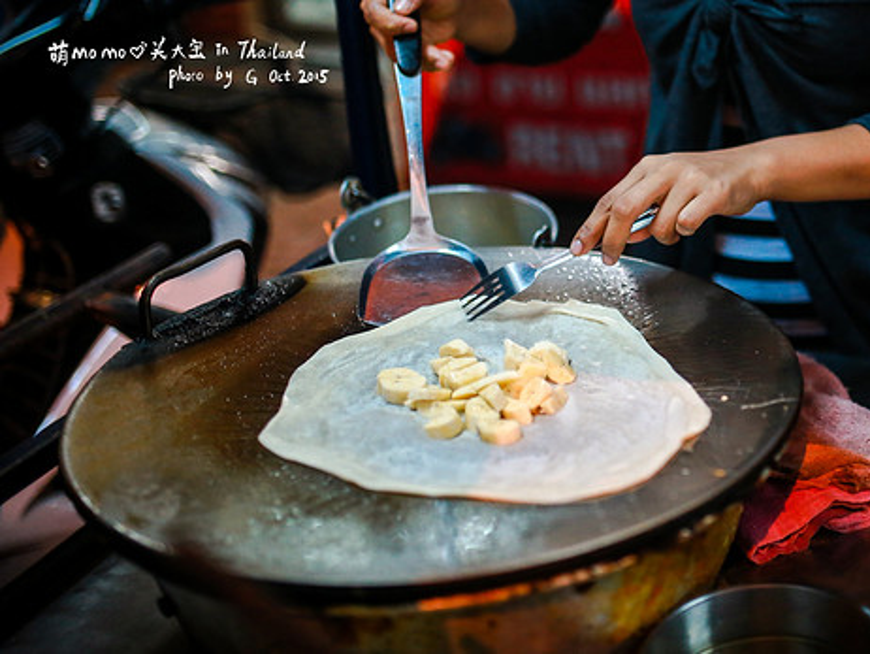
Question: Estimate the physical length of the thin dough crepe from the picture. [mm] Roughly is fine. Just the number.
Answer: 325

Question: I'm wondering whether the metal spatula at pixel column 422, row 247 is less wide than 100 millimeters.
Answer: yes

